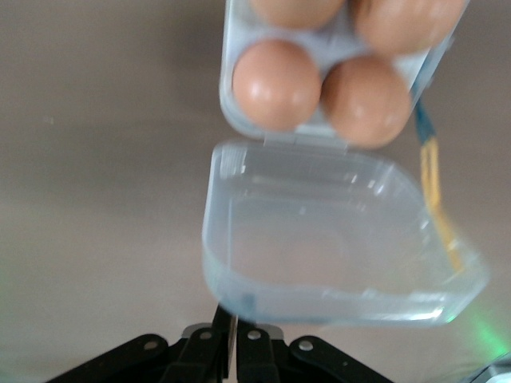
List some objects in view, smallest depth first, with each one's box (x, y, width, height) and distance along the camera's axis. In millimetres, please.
1. brown egg: [351, 0, 114, 56], 127 mm
2. brown egg: [232, 40, 89, 91], 139 mm
3. brown egg: [322, 57, 89, 91], 145 mm
4. clear plastic egg carton: [203, 0, 286, 326], 226 mm
5. yellow and blue strap: [415, 99, 48, 173], 239 mm

